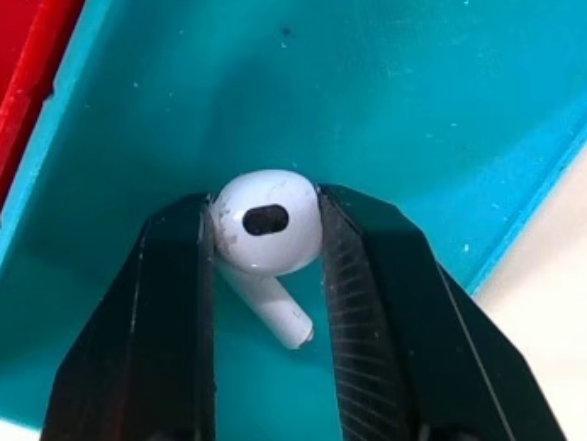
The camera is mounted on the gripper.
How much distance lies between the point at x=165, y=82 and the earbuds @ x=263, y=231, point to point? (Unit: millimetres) 27
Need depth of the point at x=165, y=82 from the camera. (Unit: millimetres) 98
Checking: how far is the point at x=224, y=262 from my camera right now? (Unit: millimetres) 96
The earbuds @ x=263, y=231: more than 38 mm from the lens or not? Yes.
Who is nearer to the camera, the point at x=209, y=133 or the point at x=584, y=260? point at x=209, y=133
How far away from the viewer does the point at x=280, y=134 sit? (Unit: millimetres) 107
